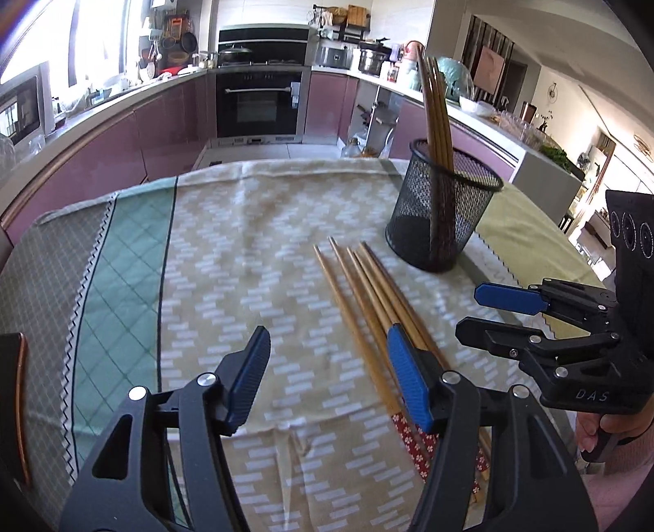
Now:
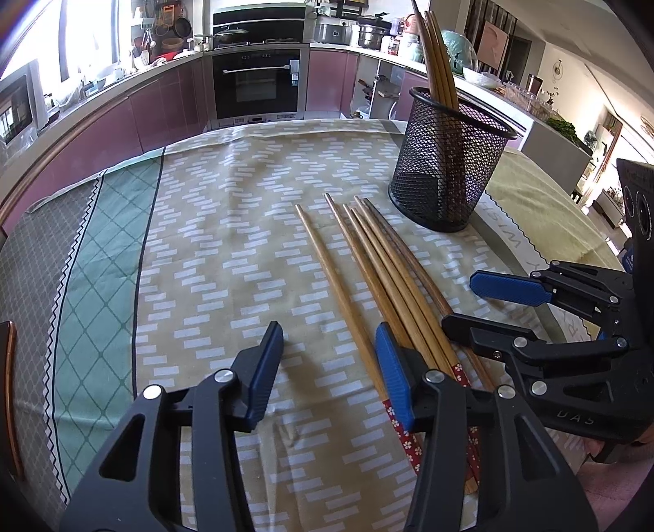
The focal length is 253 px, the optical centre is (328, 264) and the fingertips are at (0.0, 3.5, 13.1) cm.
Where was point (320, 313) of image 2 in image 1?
[326, 346]
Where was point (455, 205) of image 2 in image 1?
[445, 247]
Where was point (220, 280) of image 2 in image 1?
[239, 315]
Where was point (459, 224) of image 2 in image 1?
[448, 264]
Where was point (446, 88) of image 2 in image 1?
[443, 145]
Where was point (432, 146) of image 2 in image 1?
[427, 192]
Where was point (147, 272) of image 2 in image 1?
[168, 303]
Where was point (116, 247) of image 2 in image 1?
[134, 275]
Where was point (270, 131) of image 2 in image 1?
[278, 169]
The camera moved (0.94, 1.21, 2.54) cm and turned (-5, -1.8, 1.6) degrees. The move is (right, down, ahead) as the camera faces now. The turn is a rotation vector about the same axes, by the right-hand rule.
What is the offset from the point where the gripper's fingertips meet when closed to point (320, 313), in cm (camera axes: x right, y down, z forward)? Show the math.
Same point in image 1: (326, 346)
Lens distortion: small
Without the rotation = (326, 346) rotated by (5, 1.8, -1.6) degrees = (336, 322)
Parallax in x = 336 - 320 = 16 px
Pixels from centre = 336 - 328 = 8 px
Depth = (focal length * move right - pixels from centre * move ahead) / parallax = (253 * 0.94 - 8 * 2.54) / 16 = (237.82 - 20.32) / 16 = 217.5 / 16 = 13.6 cm
Right of the camera = (x - centre x) * depth / focal length = (320 - 328) * 13.6 / 253 = -0.4 cm
Down from the camera = (y - centre y) * depth / focal length = (313 - 264) * 13.6 / 253 = 2.6 cm
From the fingertips = (right, down, depth) - fingertips = (-0.4, 2.6, 13.6) - (0.0, 3.5, 13.1) = (-0.4, -0.9, 0.5) cm
If I closed now, would that point be between the fingertips? maybe
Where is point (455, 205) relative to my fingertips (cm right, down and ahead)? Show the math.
Same point in image 1: (445, 247)
Lens distortion: too large to triangulate
Estimated depth ~ 17.1 cm
Right of the camera ~ 9.7 cm
Down from the camera ~ -4.5 cm
From the fingertips = (right, down, depth) - fingertips = (9.7, -4.5, 17.1) - (0.0, 3.5, 13.1) = (9.7, -8.0, 4.0) cm
If I closed now, would that point be between the fingertips? no
